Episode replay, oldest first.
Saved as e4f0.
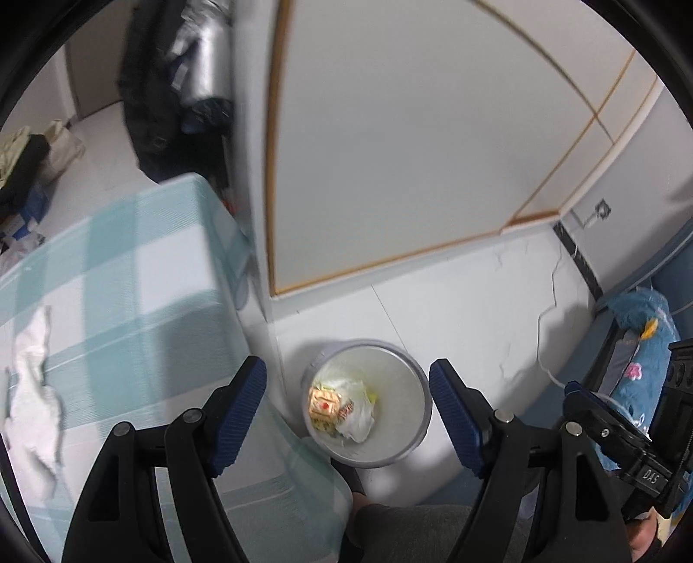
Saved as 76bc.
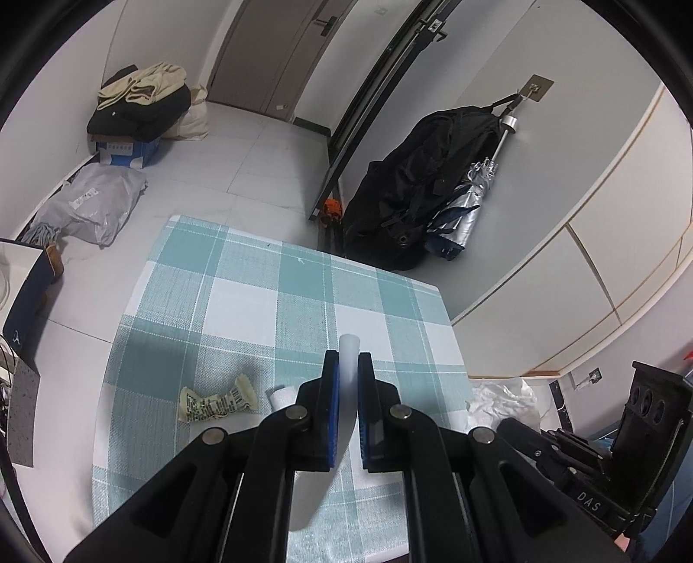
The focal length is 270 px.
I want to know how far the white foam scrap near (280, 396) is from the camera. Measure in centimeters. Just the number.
20.9
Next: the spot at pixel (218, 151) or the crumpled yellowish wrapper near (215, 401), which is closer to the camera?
crumpled yellowish wrapper near (215, 401)
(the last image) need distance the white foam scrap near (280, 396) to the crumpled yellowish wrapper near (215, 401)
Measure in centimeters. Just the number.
5.5
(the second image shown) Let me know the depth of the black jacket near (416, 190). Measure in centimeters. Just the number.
46.9
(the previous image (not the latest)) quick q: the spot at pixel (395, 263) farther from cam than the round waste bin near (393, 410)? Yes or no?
Yes.
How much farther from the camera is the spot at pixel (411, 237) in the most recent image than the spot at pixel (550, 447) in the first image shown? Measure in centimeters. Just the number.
45.2
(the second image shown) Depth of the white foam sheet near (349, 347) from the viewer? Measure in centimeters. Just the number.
11.9
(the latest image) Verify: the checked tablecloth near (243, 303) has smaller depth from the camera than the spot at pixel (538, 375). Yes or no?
Yes.
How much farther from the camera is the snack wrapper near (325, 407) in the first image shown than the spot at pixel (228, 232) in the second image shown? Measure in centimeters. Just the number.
21.2
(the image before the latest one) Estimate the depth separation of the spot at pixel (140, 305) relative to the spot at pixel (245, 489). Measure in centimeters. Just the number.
3.8
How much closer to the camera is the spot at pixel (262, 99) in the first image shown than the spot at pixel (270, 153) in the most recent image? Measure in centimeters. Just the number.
123.3
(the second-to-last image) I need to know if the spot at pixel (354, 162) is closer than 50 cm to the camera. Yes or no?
Yes.
